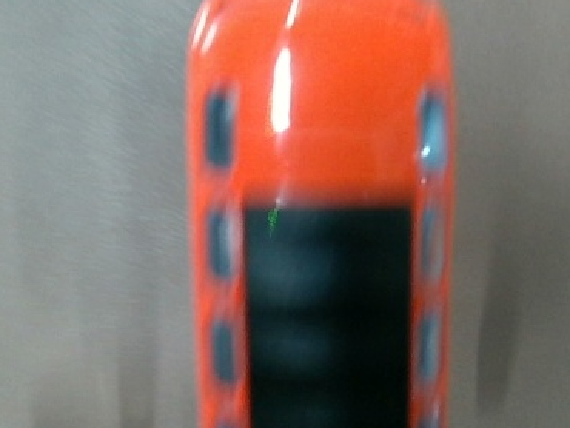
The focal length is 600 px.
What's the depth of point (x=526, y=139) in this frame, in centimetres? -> Its depth is about 14.0 centimetres.
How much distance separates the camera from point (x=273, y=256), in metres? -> Depth: 0.118 metres.
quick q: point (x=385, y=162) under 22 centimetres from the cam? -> Yes.
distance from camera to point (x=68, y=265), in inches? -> Somewhere near 5.7 inches.
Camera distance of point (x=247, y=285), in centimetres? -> I'd say 12.0 centimetres.
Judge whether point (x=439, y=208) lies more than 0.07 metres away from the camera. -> Yes.
